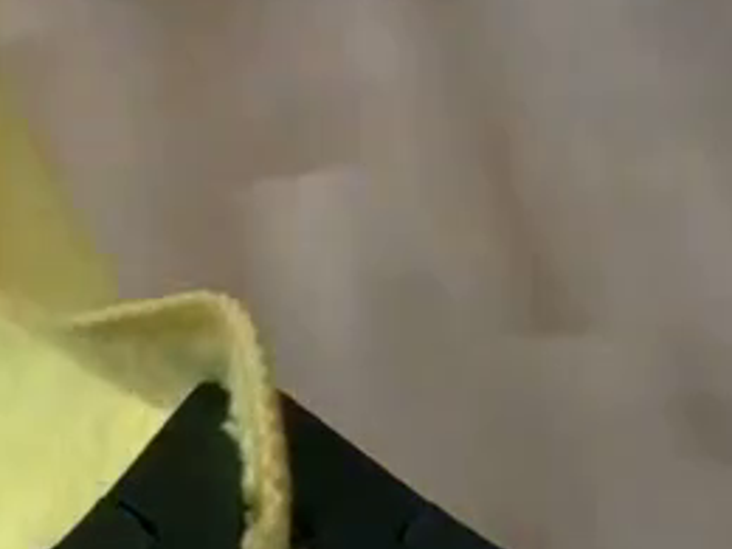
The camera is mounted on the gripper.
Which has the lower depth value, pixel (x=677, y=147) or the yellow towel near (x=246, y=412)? the yellow towel near (x=246, y=412)
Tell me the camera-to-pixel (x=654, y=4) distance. 51.1 centimetres
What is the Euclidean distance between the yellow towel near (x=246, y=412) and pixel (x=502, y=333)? 32.8 centimetres
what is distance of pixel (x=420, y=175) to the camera 45.3 centimetres
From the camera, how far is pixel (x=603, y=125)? 47.2 centimetres
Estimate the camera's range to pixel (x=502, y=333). 41.5 centimetres
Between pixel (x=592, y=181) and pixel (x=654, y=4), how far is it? 11.9 centimetres
